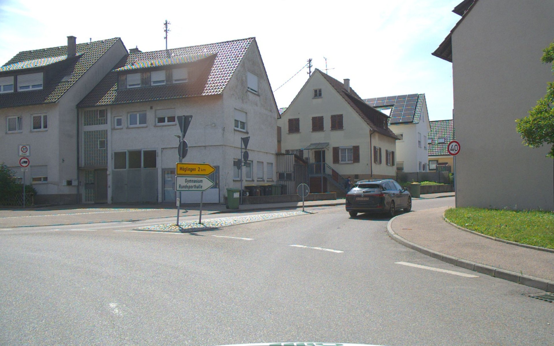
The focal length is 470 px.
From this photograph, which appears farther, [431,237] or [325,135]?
[325,135]

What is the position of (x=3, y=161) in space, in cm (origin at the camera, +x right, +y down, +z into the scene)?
(-1844, -58, 3093)

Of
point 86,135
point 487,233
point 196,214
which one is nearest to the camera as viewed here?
point 487,233

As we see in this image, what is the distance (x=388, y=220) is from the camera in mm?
17389

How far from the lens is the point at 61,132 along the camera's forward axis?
2953 cm

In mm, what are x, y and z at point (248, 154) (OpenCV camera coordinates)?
(-1922, -879, 26900)

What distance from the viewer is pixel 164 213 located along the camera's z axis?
22.6 m

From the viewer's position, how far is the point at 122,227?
16.1 m

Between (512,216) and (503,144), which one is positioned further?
(503,144)

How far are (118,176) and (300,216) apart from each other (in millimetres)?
15842

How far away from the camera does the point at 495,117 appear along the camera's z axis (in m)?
18.3

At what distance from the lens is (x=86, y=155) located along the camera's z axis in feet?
103

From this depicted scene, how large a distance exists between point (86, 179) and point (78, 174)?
0.76 meters

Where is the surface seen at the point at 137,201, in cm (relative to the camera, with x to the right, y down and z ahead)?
(-920, 192, 2973)

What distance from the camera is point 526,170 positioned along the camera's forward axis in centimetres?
1742

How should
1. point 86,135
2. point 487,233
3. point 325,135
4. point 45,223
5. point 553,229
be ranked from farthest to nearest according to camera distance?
point 325,135
point 86,135
point 45,223
point 487,233
point 553,229

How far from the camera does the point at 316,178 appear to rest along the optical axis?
39.0m

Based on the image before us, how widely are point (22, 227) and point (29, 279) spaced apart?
11234 millimetres

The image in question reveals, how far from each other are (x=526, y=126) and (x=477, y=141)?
8201mm

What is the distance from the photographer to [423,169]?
5107cm

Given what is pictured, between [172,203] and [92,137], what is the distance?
24.6 feet

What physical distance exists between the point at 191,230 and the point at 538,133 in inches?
391

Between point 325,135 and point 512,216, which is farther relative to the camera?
point 325,135
